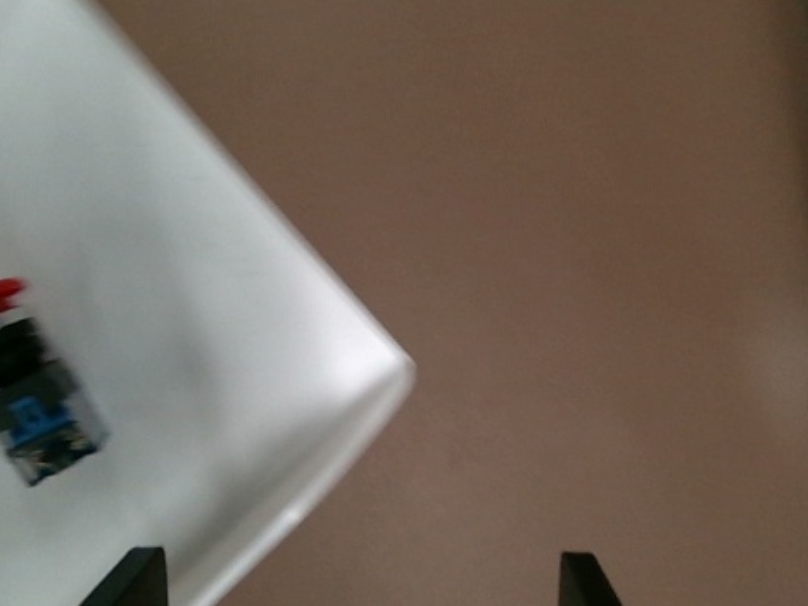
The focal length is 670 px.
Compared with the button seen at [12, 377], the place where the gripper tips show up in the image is lower.
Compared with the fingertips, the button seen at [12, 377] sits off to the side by 15.3 cm left.
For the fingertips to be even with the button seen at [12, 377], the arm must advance 11.4 cm.
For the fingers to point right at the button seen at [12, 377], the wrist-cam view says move up.
